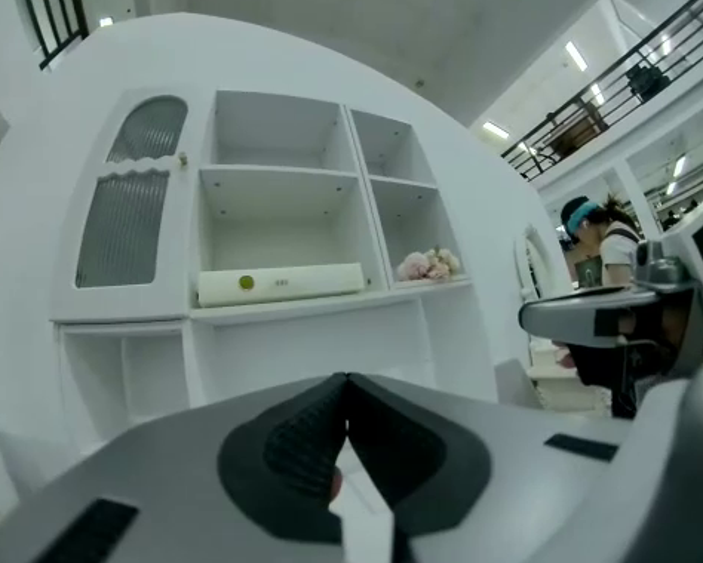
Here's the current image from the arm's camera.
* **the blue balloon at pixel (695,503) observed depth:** not in frame
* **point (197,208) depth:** 40 cm
